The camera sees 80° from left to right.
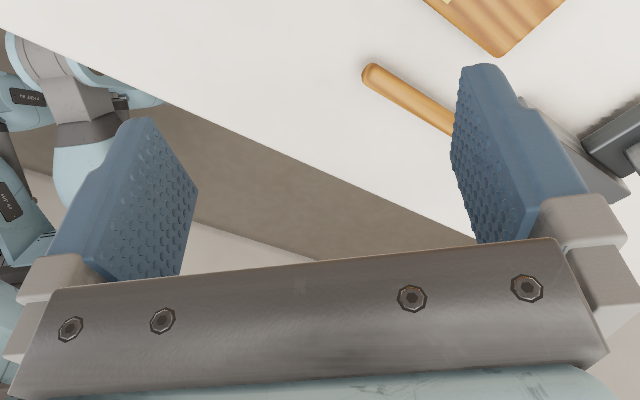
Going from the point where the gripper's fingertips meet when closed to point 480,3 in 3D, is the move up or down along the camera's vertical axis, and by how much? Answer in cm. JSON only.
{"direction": "up", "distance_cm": 15.3}

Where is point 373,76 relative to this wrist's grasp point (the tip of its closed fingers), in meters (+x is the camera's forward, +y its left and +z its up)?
(0.252, -0.057, 0.102)

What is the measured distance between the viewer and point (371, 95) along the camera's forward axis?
0.438 metres

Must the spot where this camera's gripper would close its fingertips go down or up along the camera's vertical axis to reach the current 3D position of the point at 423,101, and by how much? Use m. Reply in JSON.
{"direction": "up", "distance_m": 0.084}

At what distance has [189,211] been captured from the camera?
13.9cm

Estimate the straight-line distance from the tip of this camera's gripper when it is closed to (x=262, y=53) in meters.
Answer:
0.300

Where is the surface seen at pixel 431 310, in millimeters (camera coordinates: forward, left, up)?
(60, -18, -17)

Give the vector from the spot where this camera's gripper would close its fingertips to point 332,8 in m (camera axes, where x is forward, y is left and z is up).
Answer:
(0.231, -0.015, 0.159)

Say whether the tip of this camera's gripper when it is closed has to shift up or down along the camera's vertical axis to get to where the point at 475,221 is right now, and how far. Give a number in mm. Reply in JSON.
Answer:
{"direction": "down", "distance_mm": 27}

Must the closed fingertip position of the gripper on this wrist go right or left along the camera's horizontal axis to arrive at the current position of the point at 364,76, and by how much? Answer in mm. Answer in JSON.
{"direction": "right", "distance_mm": 48}

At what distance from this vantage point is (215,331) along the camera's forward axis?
6.4 centimetres

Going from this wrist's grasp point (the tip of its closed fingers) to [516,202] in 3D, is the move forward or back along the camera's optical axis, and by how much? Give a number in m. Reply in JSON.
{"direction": "back", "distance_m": 0.048}

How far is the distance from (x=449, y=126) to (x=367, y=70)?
121 mm

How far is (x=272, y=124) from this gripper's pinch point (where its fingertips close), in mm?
349

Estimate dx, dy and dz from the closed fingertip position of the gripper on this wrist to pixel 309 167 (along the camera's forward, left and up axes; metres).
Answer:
(1.478, 0.041, 0.115)

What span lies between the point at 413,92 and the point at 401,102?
0.016 m

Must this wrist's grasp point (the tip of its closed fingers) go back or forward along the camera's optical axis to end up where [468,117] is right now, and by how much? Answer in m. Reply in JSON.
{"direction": "back", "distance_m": 0.021}

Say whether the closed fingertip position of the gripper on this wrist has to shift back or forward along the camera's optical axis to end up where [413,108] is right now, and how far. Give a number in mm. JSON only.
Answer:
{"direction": "forward", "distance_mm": 283}

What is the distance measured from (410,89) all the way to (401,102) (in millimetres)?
16

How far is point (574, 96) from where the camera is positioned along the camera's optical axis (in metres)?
0.447
